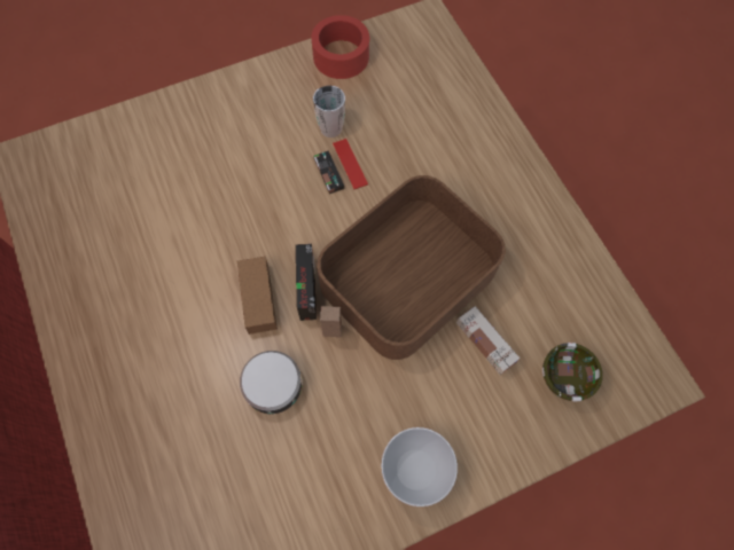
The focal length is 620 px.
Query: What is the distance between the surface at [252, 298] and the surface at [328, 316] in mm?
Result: 128 millimeters.
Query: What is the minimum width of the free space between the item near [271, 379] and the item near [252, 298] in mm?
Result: 39 millimeters.
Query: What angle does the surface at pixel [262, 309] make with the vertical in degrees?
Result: 90°.
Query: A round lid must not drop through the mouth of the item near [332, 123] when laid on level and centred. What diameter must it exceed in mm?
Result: 48 millimeters.
